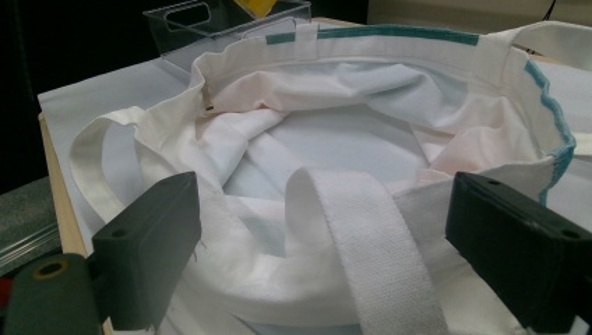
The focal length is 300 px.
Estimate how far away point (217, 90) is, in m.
0.315
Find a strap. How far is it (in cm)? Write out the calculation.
Pixel: (377, 257)
Endpoints: (342, 264), (414, 240)
Apparent size = √((414 − 342)² + (264 − 240)²) = 76 px
Actual size ≈ 2.2 cm
Distance = focal length × actual size / apparent size = 300 × 2.2 / 76 = 8.7 cm
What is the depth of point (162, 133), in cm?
23.1
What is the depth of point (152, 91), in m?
0.430
